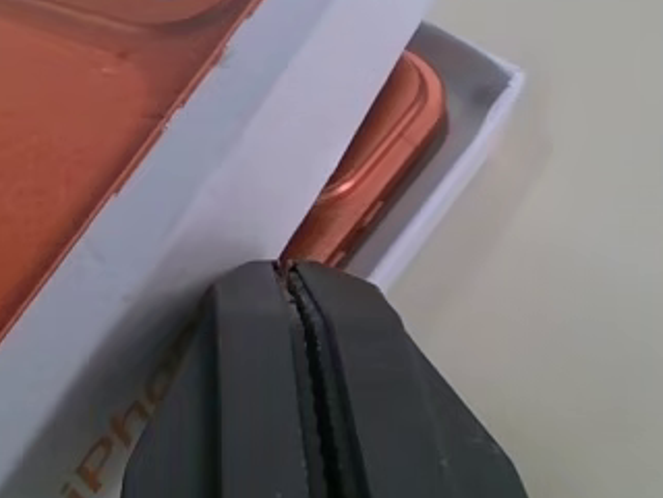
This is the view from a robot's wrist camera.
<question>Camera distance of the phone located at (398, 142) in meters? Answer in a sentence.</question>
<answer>From the look of it, the phone located at (398, 142) is 0.129 m from the camera.</answer>
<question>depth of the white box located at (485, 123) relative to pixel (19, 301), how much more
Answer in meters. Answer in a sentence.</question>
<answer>The difference in camera distance, the white box located at (485, 123) minus pixel (19, 301), is 0.062 m.</answer>
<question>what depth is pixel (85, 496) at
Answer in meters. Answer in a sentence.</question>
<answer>The distance from the camera to pixel (85, 496) is 0.085 m.</answer>
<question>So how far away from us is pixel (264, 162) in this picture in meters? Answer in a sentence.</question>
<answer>Relative to the camera, pixel (264, 162) sits at a depth of 0.095 m.</answer>
